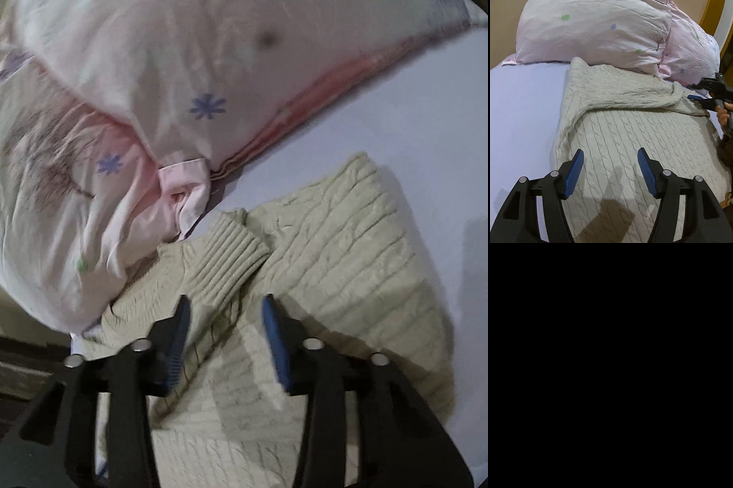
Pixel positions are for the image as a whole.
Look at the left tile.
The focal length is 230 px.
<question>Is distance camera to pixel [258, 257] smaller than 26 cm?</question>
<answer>Yes.</answer>
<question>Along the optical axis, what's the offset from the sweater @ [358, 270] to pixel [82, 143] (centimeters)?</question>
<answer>8.3 cm.</answer>
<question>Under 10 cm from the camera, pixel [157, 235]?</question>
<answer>No.</answer>
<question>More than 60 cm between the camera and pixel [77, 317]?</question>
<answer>No.</answer>
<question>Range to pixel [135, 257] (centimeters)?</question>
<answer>24.5 cm.</answer>
